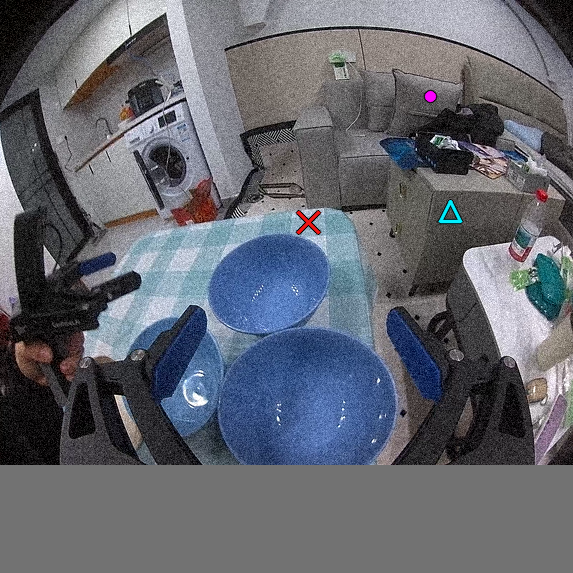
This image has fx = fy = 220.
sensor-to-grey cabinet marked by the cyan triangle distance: 45.9 cm
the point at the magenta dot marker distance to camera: 83.6 cm
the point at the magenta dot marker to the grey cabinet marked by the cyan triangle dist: 91.6 cm
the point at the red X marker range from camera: 48.9 cm
